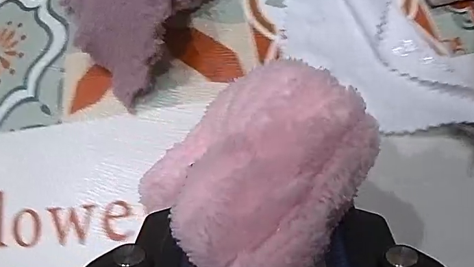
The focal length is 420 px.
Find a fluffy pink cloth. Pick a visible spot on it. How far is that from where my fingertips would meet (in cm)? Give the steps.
Where the fingertips would meet: pixel (263, 181), depth ≈ 13.1 cm
Fluffy pink cloth: pixel (255, 188), depth ≈ 8.8 cm
Ahead = object depth − fingertip depth = 8.8 − 13.1 = -4.3 cm
Right of the fingertips ≈ -0.2 cm
Down from the fingertips ≈ -1.0 cm
Distance = √(ahead² + right² + down²) = √((-4.3)² + (-0.2)² + (-1.0)²) = 4.4 cm
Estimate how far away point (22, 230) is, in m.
0.144
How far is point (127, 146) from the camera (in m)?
0.165
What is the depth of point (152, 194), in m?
0.107
